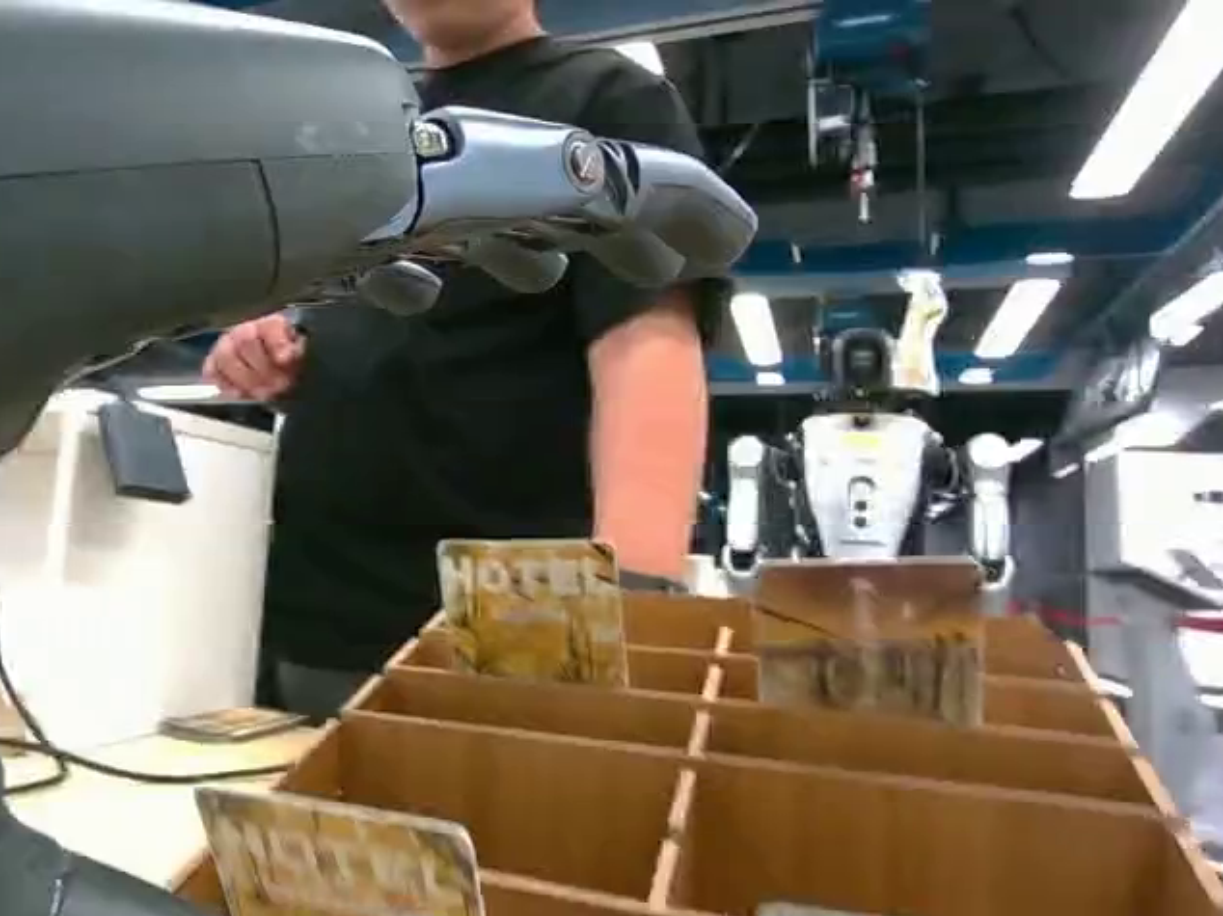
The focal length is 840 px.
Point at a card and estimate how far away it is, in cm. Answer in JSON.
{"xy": [529, 589], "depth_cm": 24.4}
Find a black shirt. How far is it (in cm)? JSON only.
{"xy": [433, 448], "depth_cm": 66.4}
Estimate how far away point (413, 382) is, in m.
0.674
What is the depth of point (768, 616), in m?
0.218
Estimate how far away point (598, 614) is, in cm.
23.9
